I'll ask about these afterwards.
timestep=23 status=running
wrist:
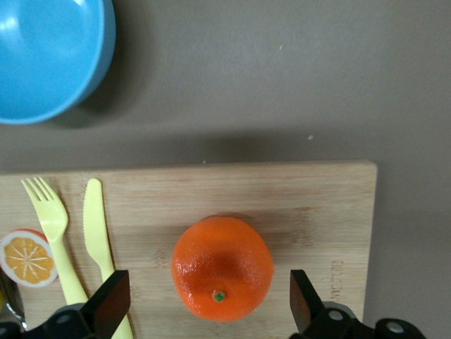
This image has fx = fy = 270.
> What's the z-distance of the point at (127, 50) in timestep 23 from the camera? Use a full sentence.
The estimated depth of the point at (127, 50) in timestep 23 from the camera is 21.2cm.
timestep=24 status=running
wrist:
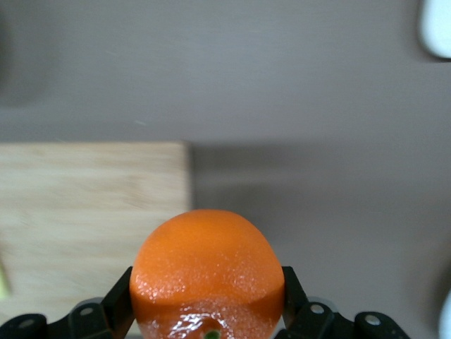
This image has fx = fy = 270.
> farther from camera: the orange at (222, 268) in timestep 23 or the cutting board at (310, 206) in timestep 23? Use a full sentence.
Checking the orange at (222, 268) in timestep 23 against the cutting board at (310, 206) in timestep 23, the farther from the camera turns out to be the cutting board.
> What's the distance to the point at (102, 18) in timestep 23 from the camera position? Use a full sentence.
In camera coordinates, the point at (102, 18) in timestep 23 has a depth of 15.5cm.
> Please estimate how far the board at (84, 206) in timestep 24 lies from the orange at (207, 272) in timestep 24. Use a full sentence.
The estimated distance from the orange at (207, 272) in timestep 24 to the board at (84, 206) in timestep 24 is 23.0cm.
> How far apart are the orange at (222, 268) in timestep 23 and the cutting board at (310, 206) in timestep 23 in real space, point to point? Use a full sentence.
A straight line from the orange at (222, 268) in timestep 23 to the cutting board at (310, 206) in timestep 23 would be 9.0cm long.
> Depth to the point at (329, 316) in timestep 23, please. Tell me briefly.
The depth of the point at (329, 316) in timestep 23 is 10.3cm.
